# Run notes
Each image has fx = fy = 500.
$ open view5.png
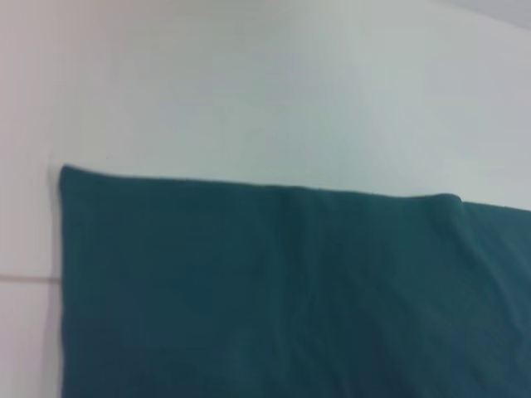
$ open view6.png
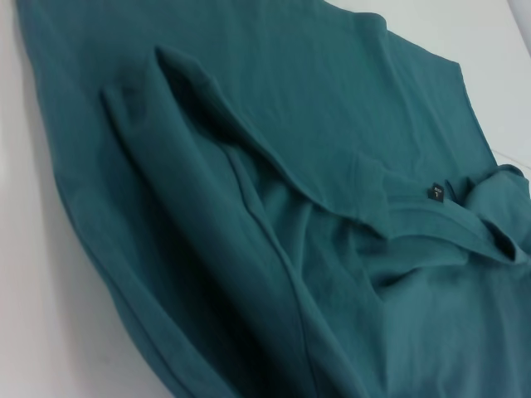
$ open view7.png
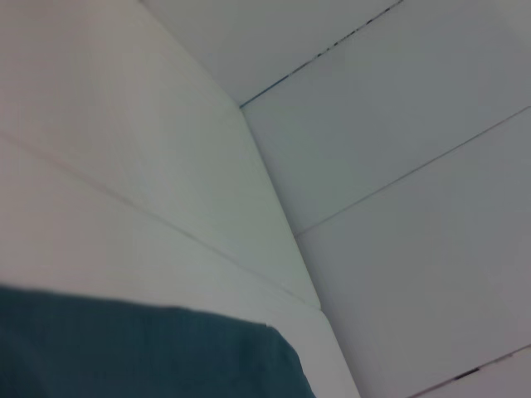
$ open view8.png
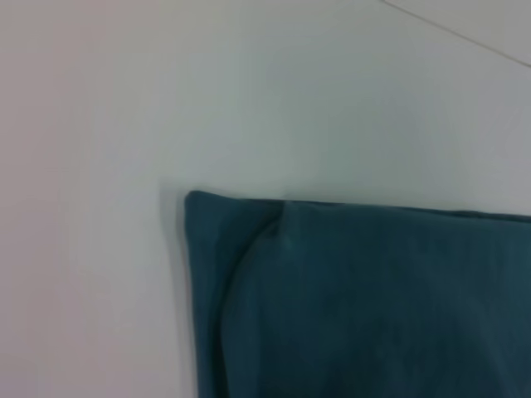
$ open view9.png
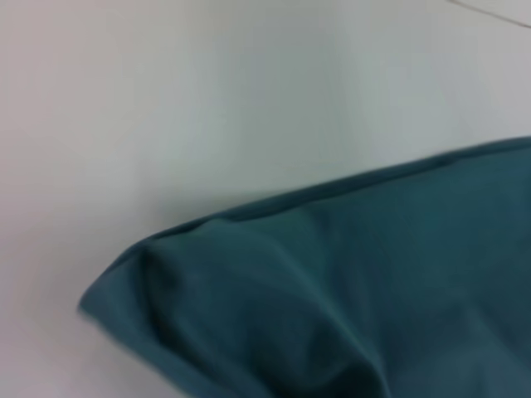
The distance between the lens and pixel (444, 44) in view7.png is 109.5 centimetres.
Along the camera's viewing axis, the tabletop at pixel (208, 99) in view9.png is 30.8 centimetres out.
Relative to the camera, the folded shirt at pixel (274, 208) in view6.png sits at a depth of 31.9 centimetres.
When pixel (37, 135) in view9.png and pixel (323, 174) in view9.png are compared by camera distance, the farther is pixel (323, 174) in view9.png.
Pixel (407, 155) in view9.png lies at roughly 38.6 centimetres from the camera.
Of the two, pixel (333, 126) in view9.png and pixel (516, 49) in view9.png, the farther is pixel (516, 49) in view9.png.
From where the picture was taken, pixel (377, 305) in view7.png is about 98.2 centimetres away.
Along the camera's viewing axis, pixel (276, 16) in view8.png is 28.3 centimetres out.
